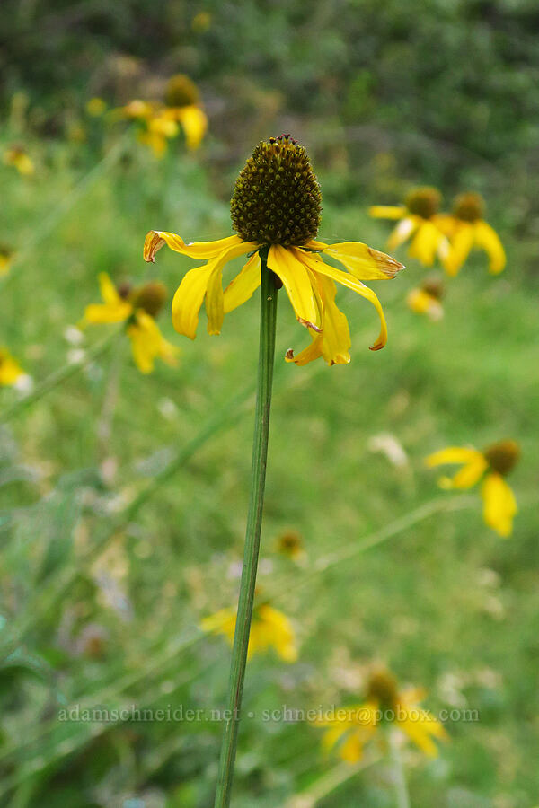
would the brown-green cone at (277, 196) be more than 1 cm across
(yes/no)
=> yes
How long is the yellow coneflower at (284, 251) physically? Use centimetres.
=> The longest visible dimension of the yellow coneflower at (284, 251) is 6.1 cm.
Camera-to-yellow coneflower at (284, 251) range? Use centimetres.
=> The scene depth at the yellow coneflower at (284, 251) is 27.6 cm.
